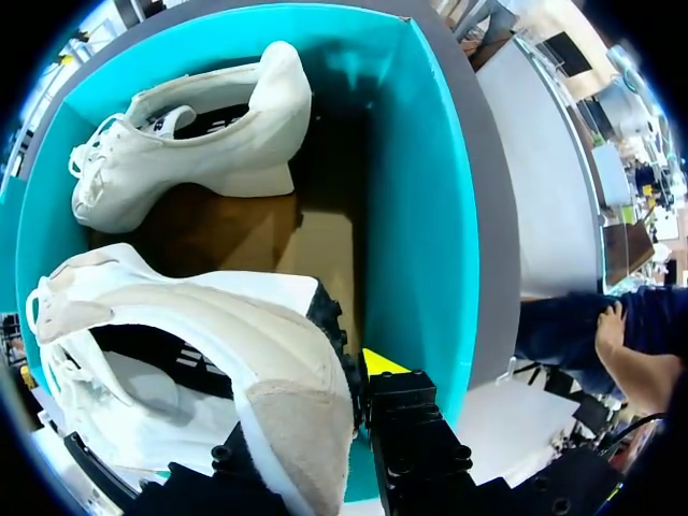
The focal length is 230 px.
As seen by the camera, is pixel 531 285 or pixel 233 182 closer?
pixel 233 182

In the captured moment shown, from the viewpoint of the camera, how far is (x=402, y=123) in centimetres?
12.6

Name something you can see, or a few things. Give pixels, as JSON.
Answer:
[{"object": "beige shoe", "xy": [216, 344]}]

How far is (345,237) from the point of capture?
208 millimetres

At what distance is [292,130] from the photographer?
4.97 inches

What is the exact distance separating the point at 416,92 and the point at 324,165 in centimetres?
12.1

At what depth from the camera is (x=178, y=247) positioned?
0.179m

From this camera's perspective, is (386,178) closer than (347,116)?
Yes

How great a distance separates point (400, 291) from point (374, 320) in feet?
0.179

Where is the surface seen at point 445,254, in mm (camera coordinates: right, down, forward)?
(45, -4, 91)

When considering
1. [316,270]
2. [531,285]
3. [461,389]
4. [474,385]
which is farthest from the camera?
[531,285]

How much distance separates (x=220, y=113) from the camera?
0.479 feet

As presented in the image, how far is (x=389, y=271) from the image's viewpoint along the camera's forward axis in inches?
6.09

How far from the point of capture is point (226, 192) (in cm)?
18.1

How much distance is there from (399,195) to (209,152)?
0.124 metres

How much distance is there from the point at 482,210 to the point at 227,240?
11.55 inches

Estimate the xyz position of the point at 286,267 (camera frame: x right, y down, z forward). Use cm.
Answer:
(-4.9, 0.4, 19.6)

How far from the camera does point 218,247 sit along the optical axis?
18.6 centimetres
